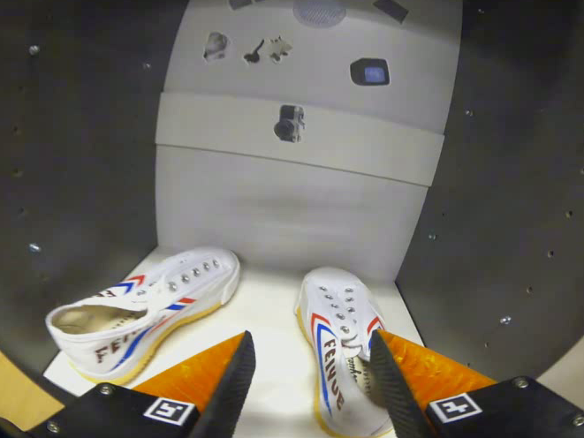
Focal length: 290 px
distance camera to the open shoe cabinet at pixel (536, 198) (inches)	5.4
point (203, 158) z distance from camera (inches)	12.4
depth reading for point (381, 21) (inches)	9.6
range to point (471, 254) (inches)	8.2
estimated depth of point (379, 180) (inches)	12.3
range to point (142, 285) (inches)	8.9
more remote of point (456, 163) and point (133, 332)	point (456, 163)
real distance the open shoe cabinet at pixel (536, 198) to point (456, 163) (inches)	5.0
